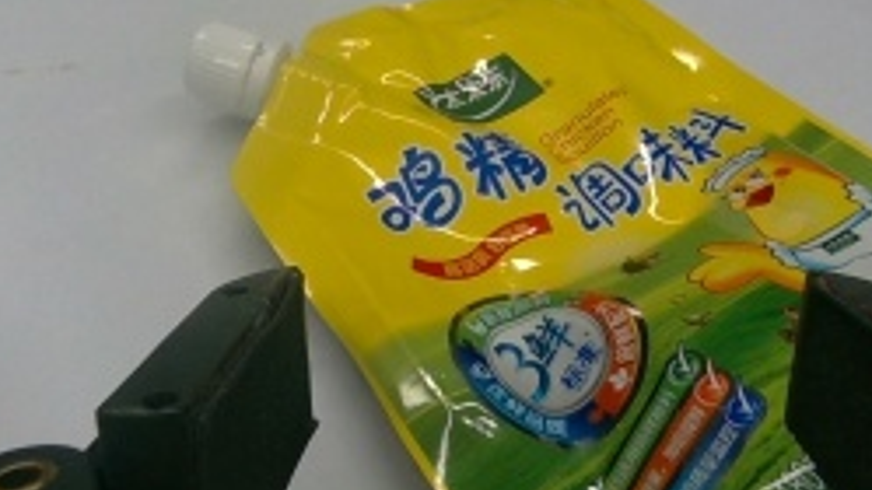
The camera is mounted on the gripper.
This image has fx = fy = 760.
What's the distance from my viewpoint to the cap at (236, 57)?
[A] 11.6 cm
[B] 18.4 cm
B
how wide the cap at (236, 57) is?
2.0 cm
